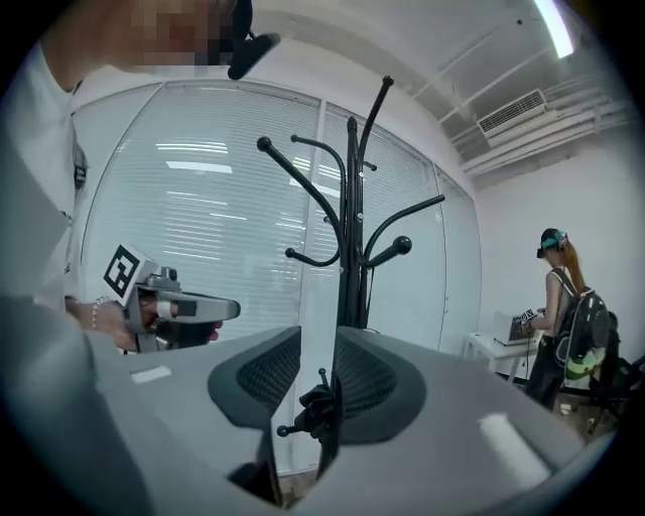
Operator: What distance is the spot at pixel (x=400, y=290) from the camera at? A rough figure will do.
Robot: Roughly 78 cm from the viewpoint.
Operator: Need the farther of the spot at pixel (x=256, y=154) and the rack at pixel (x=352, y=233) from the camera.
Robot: My answer is the spot at pixel (x=256, y=154).
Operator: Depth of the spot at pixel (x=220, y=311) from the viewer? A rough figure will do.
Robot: Roughly 18 cm.
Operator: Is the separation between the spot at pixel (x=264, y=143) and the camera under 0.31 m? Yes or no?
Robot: Yes.
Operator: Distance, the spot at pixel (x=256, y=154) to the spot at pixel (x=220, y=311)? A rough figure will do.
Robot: About 72 cm.
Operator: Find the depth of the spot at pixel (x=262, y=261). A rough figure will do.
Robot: 56 cm from the camera.
